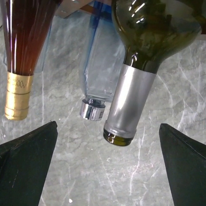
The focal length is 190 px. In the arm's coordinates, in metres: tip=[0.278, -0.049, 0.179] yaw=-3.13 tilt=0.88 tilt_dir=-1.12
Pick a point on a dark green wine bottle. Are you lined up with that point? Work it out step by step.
Dark green wine bottle: pixel (152, 25)
Where the gripper would land, going straight down: (112, 123)
Gap right in the picture ~ 0.035 m
Gap up in the picture ~ 0.073 m
Picture right, in the arm's axes = (cos(yaw), sin(yaw)) = (cos(-3.13), sin(-3.13)) = (-1.000, -0.012)
Picture up, in the arm's axes = (-sin(yaw), cos(yaw)) = (0.012, -1.000)
Move = gap right * picture right + gap up * picture up = 0.035 * (-1.000, -0.012) + 0.073 * (0.012, -1.000) = (-0.034, -0.073) m
Target = tip + move = (0.278, -0.049) + (-0.034, -0.073) = (0.244, -0.122) m
Length of the move = sqrt((-0.034)**2 + (-0.073)**2) = 0.081 m
Lined up (within 0.02 m)? 0.081 >= 0.02, so no
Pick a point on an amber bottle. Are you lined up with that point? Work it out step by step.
Amber bottle: pixel (25, 34)
Where the gripper would land, going straight down: (112, 123)
Gap right in the picture ~ -0.114 m
Gap up in the picture ~ 0.088 m
Picture right, in the arm's axes = (cos(yaw), sin(yaw)) = (cos(-3.13), sin(-3.13)) = (-1.000, -0.012)
Picture up, in the arm's axes = (-sin(yaw), cos(yaw)) = (0.012, -1.000)
Move = gap right * picture right + gap up * picture up = -0.114 * (-1.000, -0.012) + 0.088 * (0.012, -1.000) = (0.115, -0.087) m
Target = tip + move = (0.278, -0.049) + (0.115, -0.087) = (0.393, -0.136) m
Length of the move = sqrt(0.115**2 + (-0.087)**2) = 0.144 m
Lined up (within 0.02 m)? 0.144 >= 0.02, so no
